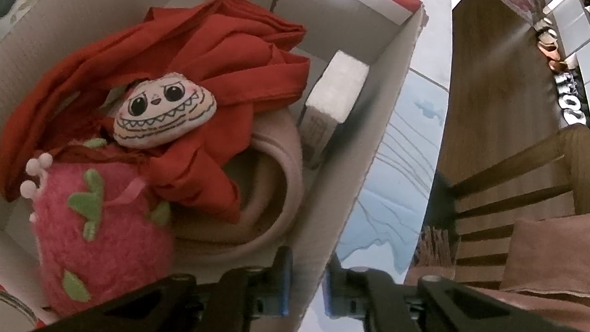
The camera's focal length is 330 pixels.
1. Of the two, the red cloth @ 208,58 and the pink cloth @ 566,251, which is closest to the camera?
red cloth
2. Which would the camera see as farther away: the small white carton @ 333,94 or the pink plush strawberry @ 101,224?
small white carton
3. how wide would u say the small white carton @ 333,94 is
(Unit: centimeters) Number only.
2.5
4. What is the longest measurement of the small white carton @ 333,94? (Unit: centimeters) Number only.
6.4
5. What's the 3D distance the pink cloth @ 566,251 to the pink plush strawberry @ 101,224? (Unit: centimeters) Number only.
51.8
